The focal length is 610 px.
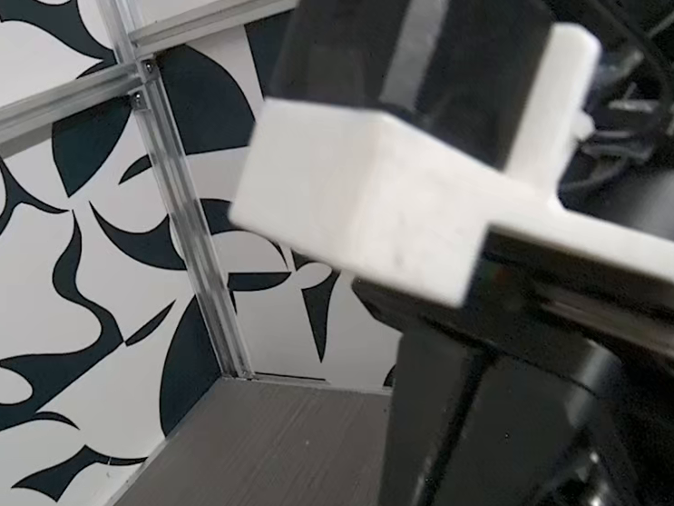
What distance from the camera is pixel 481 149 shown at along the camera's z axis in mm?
89

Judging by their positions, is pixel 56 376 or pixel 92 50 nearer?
pixel 56 376

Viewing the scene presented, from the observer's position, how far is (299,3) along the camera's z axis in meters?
0.096

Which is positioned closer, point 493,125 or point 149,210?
point 493,125

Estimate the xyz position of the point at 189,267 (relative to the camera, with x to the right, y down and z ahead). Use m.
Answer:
(-0.218, 0.020, 0.864)

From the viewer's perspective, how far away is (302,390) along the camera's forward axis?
2.620 ft

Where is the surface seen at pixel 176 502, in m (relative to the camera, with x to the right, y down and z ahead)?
(-0.181, 0.259, 0.659)

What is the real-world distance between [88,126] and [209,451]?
0.400 meters

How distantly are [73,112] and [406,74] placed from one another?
2.254 feet

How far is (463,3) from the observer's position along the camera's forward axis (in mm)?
80

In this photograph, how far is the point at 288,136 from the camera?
91 millimetres

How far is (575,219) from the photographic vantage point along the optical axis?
10.8 centimetres

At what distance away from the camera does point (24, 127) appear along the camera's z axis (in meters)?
0.613

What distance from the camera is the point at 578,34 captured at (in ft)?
0.312

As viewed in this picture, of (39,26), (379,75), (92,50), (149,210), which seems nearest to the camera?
(379,75)

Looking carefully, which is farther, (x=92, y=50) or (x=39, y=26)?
(x=92, y=50)

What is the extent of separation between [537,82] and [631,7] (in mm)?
82

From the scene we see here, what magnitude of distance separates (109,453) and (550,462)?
70.7 centimetres

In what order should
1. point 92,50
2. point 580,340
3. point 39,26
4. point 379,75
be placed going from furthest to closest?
point 92,50
point 39,26
point 580,340
point 379,75

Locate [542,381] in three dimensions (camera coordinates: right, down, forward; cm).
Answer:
(4.1, 2.4, 12.8)

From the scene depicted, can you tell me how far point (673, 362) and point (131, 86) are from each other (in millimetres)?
739

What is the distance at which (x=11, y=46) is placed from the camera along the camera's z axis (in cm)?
62.5

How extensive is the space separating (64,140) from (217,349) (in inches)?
14.49
